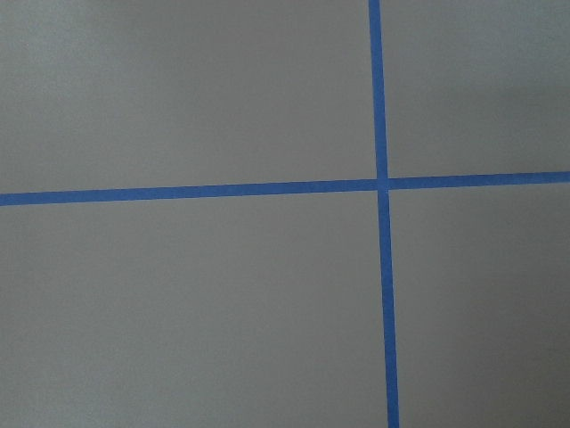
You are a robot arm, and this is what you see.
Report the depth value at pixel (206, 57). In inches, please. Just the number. 14.3
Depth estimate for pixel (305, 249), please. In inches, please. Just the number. 14.3
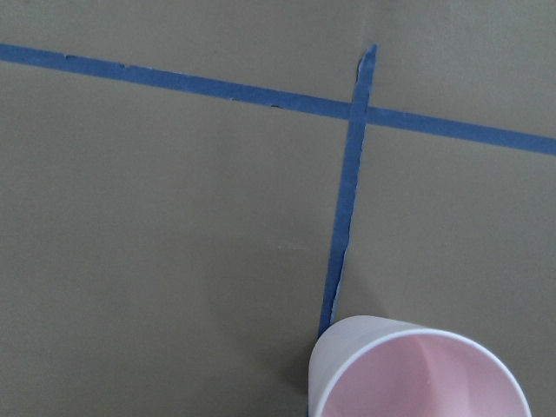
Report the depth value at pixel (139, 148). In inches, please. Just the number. 8.7
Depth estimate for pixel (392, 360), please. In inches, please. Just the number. 8.5
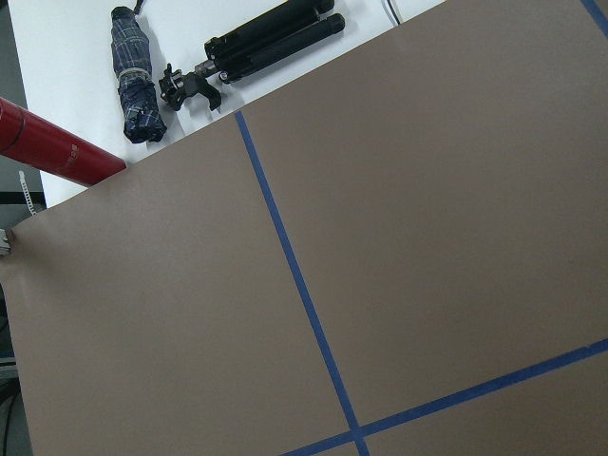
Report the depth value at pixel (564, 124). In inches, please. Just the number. 17.7
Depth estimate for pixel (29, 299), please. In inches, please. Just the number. 23.6
